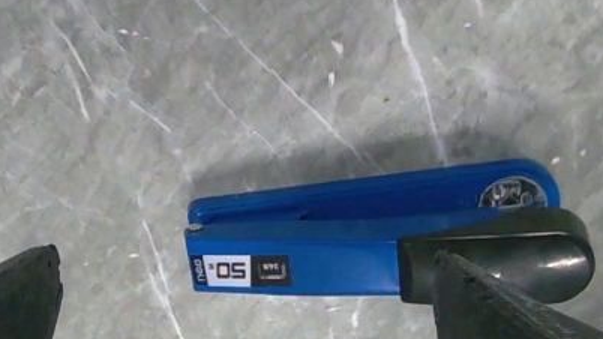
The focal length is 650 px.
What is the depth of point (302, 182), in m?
0.273
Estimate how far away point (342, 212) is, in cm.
26.7
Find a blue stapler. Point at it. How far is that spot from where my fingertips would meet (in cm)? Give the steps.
Where the fingertips would meet: pixel (243, 263), depth: about 14.9 cm
Blue stapler: pixel (344, 236), depth: about 23.2 cm
Ahead = object depth - fingertip depth = 23.2 - 14.9 = 8.3 cm
Right of the fingertips: about 3.3 cm
Down from the fingertips: about 0.0 cm
Straight-line distance = sqrt(ahead^2 + right^2 + down^2) = sqrt(8.3^2 + 3.3^2 + 0.0^2) = 8.9 cm
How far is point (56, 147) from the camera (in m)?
0.271
